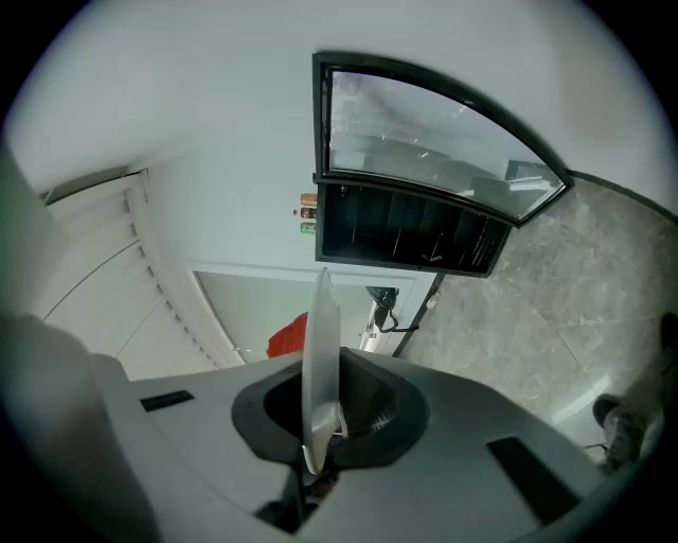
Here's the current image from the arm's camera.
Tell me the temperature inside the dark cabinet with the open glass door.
I can't tell its temperature from the photo.
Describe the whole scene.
A wide-angle view, turned on its side, shows a dark cabinet like a small fridge with its glass door open against a pale wall, with small colourful can-like items on top. Grey gripper parts and a thin pale piece fill the bottom of the view. There is a grey tiled floor on the right, with part of a person's foot at the edge, and something bright red near the middle.
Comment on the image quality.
The picture has strong fisheye distortion, dark corners and a slightly soft focus.
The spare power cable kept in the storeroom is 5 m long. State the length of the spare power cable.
5 m
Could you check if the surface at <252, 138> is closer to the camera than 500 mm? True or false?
false
